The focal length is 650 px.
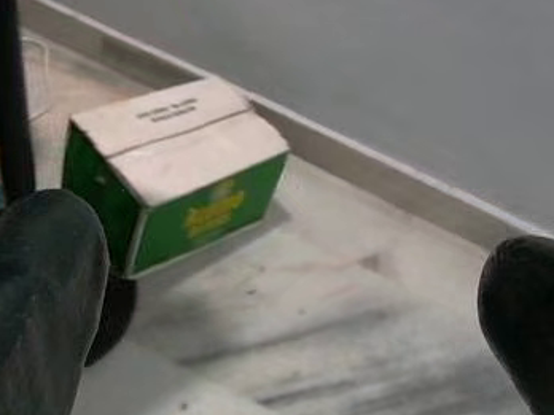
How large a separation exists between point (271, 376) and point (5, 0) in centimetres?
60.6

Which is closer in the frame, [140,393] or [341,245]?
[140,393]

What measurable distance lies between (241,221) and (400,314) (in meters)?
0.299

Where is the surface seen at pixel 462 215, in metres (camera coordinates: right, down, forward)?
(0.335, 0.016, 1.170)

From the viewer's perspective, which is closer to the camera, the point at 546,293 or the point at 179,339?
the point at 546,293

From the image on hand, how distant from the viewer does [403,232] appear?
1173 mm

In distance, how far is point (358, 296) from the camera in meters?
1.056

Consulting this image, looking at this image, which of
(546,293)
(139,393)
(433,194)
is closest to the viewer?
(546,293)

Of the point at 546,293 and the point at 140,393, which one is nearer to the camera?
the point at 546,293

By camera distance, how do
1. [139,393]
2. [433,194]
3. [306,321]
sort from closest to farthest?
[139,393]
[306,321]
[433,194]

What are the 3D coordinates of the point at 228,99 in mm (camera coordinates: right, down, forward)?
(-75, -169, 1019)

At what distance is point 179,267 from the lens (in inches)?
39.48

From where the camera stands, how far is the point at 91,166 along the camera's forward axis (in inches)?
35.17

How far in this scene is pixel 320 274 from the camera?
106.4cm

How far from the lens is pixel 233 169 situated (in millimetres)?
925

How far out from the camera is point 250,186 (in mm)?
983

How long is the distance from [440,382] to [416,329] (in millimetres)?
90

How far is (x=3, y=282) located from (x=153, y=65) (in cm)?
119.0

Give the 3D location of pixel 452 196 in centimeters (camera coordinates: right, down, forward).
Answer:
(31.2, -1.8, 115.0)

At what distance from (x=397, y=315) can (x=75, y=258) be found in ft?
3.308

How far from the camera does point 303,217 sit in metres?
1.134

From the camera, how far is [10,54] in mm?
608

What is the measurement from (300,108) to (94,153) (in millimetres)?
422
